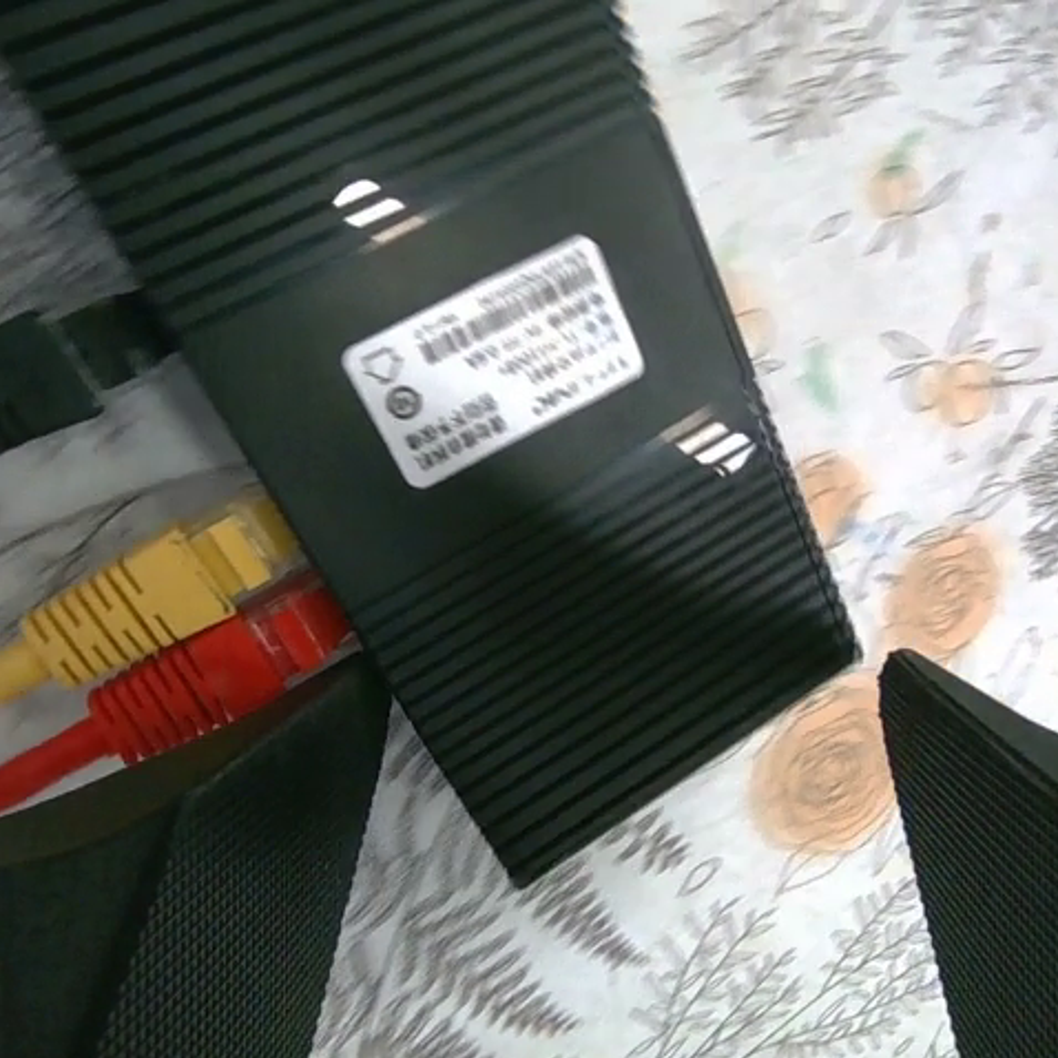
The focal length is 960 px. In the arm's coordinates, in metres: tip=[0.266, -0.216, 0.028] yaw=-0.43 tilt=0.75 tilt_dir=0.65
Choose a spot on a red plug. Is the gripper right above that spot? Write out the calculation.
Red plug: at (233, 665)
Spot straight below the gripper: (636, 661)
Error right in the picture ≈ -0.058 m
Error up in the picture ≈ 0.009 m
Picture right, in the arm's axes = (cos(yaw), sin(yaw)) = (cos(-0.43), sin(-0.43)) = (0.909, -0.417)
Picture up, in the arm's axes = (-sin(yaw), cos(yaw)) = (0.417, 0.909)
Move = error right * picture right + error up * picture up = -0.058 * (0.909, -0.417) + 0.009 * (0.417, 0.909) = (-0.049, 0.032) m
Goal = tip + move = (0.266, -0.216) + (-0.049, 0.032) = (0.217, -0.184) m
Length of the move = sqrt((-0.049)^2 + 0.032^2) = 0.059 m
Lined up (within 0.02 m)? 0.059 >= 0.02, so no
